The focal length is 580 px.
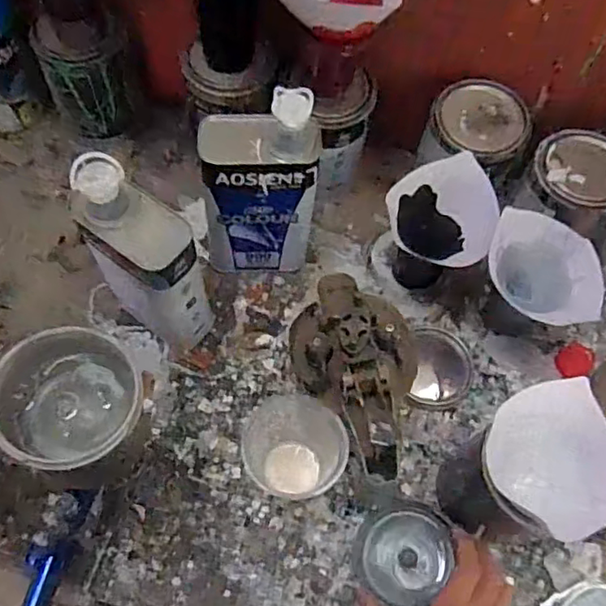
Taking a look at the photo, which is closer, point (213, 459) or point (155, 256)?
point (155, 256)

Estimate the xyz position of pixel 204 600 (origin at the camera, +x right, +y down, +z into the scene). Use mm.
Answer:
(-96, 291, 529)

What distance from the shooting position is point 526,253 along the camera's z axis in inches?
24.03

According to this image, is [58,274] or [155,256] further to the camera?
[58,274]

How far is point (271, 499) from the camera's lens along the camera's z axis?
568 millimetres

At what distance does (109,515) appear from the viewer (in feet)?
1.80

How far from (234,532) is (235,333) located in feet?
0.72

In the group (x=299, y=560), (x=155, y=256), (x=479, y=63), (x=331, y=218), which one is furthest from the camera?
(x=331, y=218)

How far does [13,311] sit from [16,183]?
180 mm

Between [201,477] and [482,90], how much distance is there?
0.51m

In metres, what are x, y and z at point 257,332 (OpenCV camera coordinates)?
(-0.053, 0.037, 0.659)

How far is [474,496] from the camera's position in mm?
545

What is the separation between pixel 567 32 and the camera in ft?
2.05

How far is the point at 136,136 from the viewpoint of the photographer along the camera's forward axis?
2.462 feet

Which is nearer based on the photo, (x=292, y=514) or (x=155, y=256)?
(x=155, y=256)

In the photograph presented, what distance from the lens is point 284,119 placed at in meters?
0.53

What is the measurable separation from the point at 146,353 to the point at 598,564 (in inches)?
20.27

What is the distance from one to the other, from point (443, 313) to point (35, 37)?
56.0cm

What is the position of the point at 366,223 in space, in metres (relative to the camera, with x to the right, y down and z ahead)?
(0.078, -0.094, 0.732)

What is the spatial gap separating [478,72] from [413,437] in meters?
0.41

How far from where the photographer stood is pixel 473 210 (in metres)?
0.63

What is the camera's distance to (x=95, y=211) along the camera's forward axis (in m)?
0.52

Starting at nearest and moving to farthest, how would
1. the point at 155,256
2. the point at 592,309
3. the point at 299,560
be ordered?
1. the point at 155,256
2. the point at 299,560
3. the point at 592,309
